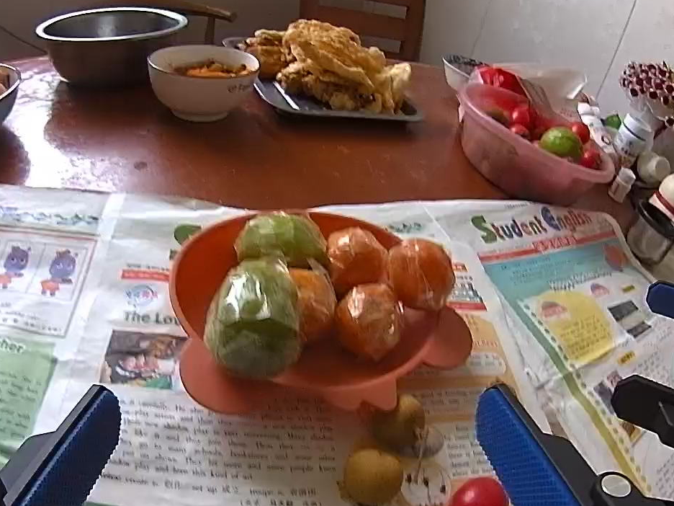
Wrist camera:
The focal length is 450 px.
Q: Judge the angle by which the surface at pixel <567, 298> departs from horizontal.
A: 0°
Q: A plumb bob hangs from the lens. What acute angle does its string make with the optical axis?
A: 51°
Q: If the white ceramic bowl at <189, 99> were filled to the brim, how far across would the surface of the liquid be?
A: 108 millimeters
